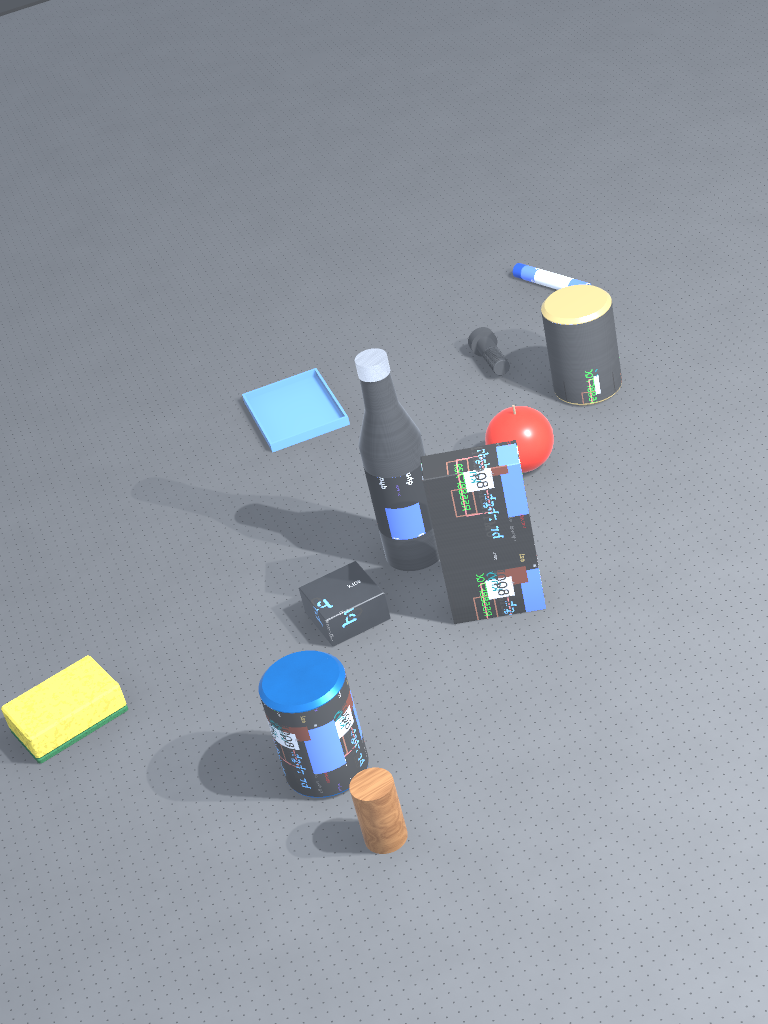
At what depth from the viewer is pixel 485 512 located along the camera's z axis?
160.3 centimetres

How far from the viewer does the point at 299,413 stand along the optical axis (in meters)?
2.01

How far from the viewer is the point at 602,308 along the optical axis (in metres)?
1.86

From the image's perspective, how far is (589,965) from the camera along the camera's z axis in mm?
1348

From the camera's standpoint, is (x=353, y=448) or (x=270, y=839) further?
(x=353, y=448)

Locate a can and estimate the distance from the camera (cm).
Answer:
[313, 723], 148.0 cm

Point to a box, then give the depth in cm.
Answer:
(344, 603), 168.3 cm

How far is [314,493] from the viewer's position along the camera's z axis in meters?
1.89

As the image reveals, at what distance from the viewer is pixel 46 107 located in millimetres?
2840

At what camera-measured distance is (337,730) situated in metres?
1.50

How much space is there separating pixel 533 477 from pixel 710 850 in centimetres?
53.2

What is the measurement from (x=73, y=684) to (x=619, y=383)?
26.30 inches

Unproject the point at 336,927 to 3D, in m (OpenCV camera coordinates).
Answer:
(-0.038, 0.329, 1.423)

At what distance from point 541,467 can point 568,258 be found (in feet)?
1.37

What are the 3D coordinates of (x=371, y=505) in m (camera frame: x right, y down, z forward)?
(-0.013, -0.007, 1.853)

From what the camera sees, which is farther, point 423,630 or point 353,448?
point 353,448

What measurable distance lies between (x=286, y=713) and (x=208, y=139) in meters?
1.37

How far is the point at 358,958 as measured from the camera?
139.4cm
